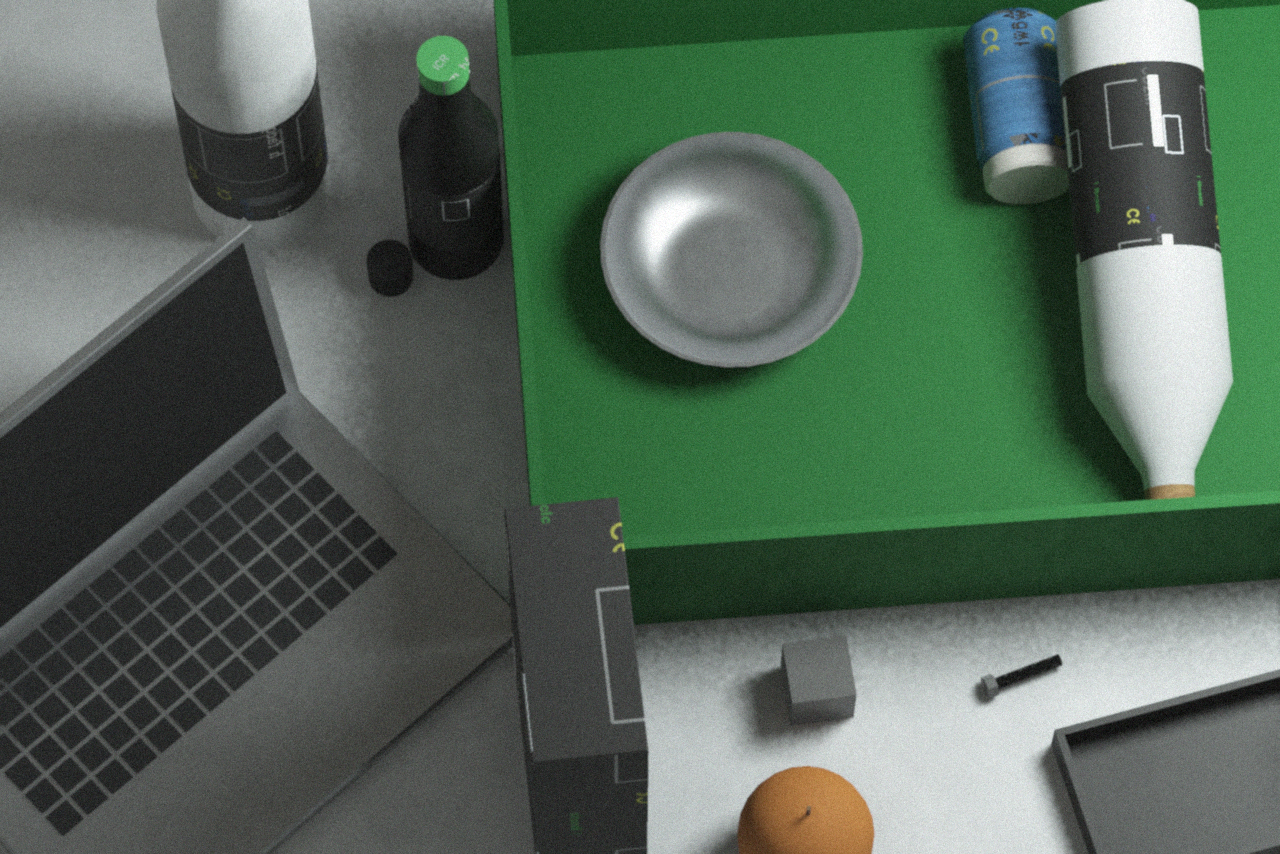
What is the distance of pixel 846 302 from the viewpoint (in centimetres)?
276.3

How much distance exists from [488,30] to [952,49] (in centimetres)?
29.6

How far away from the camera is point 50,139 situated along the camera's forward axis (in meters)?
2.85

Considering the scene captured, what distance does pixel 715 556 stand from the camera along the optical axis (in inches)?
103.49

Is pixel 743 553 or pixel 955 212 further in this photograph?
pixel 955 212

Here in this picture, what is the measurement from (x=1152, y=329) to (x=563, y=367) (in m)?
0.36

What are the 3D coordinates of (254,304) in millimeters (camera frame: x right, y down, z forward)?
(-227, -72, 2658)

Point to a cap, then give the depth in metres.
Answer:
[390,268], 2.788 metres

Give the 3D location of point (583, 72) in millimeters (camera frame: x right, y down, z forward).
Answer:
(-36, -225, 2868)

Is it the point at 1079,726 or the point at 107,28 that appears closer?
the point at 1079,726

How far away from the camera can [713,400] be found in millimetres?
2775

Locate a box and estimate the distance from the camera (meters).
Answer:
[577, 678], 2.469 meters

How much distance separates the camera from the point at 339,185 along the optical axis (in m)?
2.84

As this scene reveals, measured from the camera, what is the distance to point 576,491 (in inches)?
108.26

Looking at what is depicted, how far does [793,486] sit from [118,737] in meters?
0.43

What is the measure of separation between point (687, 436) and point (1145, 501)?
30.3 centimetres

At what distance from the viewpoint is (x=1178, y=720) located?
2690 mm

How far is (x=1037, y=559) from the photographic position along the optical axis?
2672 mm
